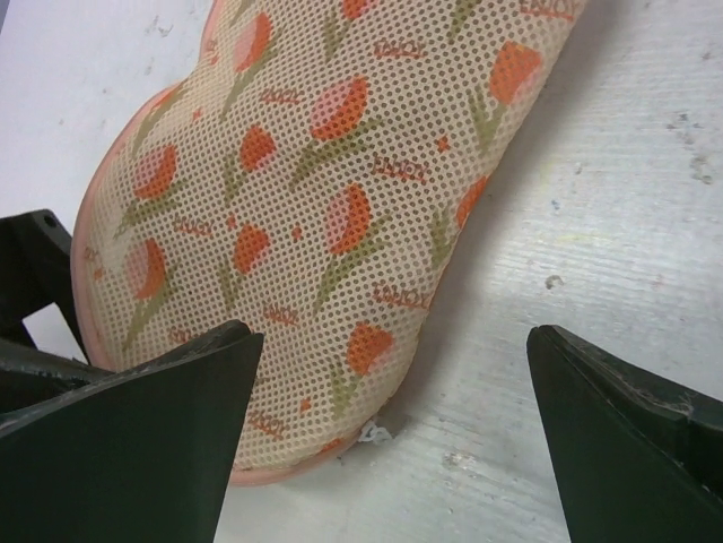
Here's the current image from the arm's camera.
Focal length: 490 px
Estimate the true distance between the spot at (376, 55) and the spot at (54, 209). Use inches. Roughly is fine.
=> Around 15 in.
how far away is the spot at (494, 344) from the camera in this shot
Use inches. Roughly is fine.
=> Around 8 in.
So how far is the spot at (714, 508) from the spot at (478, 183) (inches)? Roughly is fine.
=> Around 6 in.
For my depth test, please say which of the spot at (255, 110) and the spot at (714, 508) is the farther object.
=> The spot at (255, 110).
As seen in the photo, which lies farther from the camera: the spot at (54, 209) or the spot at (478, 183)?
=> The spot at (54, 209).
